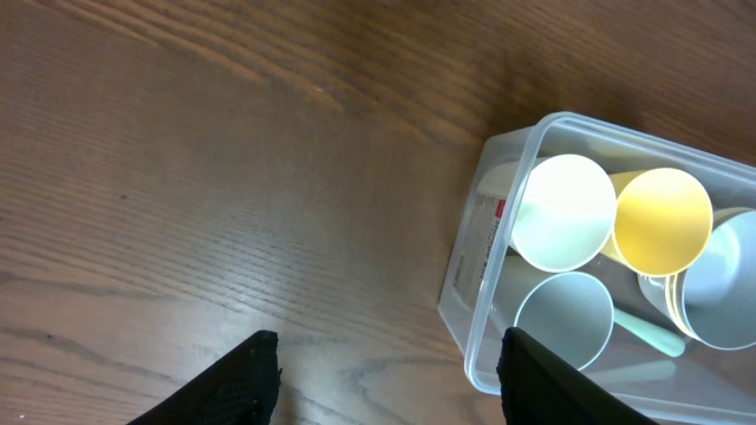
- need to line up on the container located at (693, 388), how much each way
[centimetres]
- 28.5 cm to the right, 22.3 cm down.
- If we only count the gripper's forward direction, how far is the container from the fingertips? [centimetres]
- Approximately 17.0 cm.
